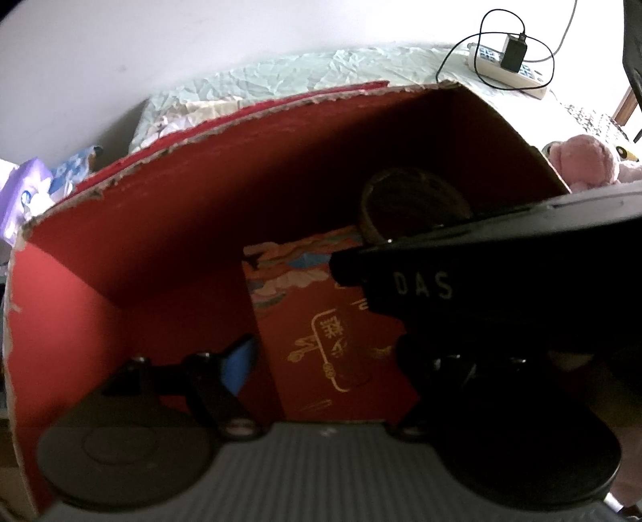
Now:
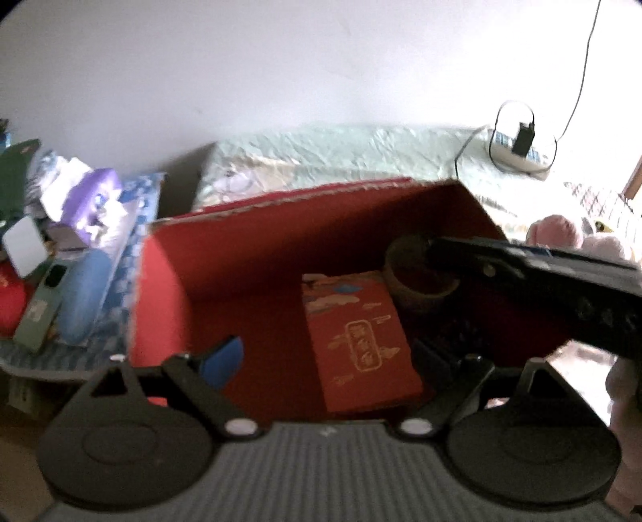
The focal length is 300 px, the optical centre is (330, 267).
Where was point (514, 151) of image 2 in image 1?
[503, 66]
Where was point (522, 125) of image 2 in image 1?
[510, 36]
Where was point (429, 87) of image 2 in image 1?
[394, 0]
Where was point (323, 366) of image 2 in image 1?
[285, 390]
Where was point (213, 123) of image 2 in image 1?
[141, 78]
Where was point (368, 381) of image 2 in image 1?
[355, 405]
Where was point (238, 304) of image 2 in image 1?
[172, 298]
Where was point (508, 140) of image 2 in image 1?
[494, 54]
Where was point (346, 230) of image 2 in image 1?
[295, 171]
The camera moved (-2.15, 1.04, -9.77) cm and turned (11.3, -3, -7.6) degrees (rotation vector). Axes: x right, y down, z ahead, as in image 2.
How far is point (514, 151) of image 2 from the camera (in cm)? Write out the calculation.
Same point in image 1: (503, 66)
Lens distortion: too large to triangulate
Estimated depth ~ 52.2 cm
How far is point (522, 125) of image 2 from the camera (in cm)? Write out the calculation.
Same point in image 1: (510, 36)
Lens distortion: too large to triangulate
Estimated depth ~ 47.8 cm
